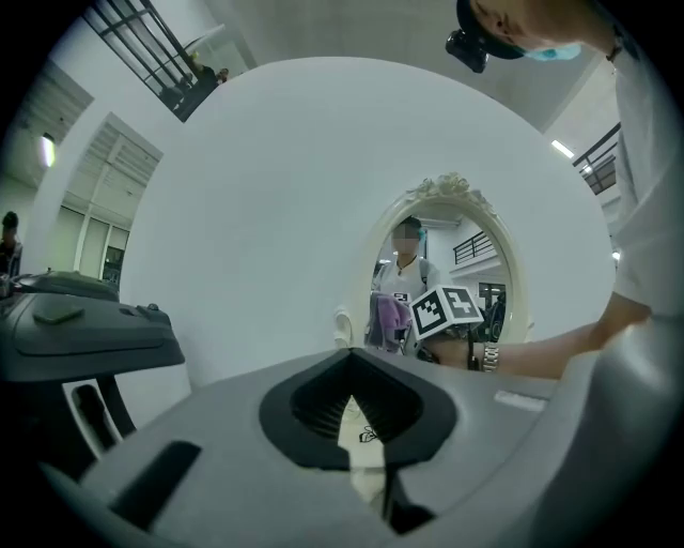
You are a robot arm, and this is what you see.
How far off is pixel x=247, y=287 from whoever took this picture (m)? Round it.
Around 0.45 meters.
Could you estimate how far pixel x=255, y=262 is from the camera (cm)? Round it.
Its depth is about 46 centimeters.
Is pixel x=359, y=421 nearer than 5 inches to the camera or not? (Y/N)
N.
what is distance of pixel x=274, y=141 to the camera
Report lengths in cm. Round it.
55 centimeters.
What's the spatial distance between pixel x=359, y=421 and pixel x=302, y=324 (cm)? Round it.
Looks like 30 centimeters.
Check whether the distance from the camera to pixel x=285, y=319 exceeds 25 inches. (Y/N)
N.
